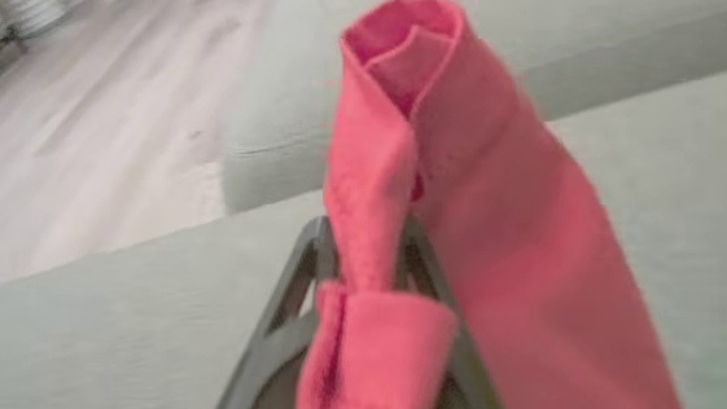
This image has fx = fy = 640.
> Distance of the surface at (47, 126) from the lens in millimeters? A rough figure will do. Format: JSON
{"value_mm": 1871}
> What's the range from the camera to the surface at (126, 302) in millimeters? A rough figure will do. Format: JSON
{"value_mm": 328}
> Distance between the surface at (553, 101) and the surface at (722, 400) please
I need it in millimeters. A rough figure will do. Format: JSON
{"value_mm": 299}
> Range to the surface at (572, 18) in millimeters? A rough figure will do. Format: JSON
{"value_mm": 448}
> distance from camera to the surface at (722, 400) in millimeters? A rough figure will do. Format: JSON
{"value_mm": 171}
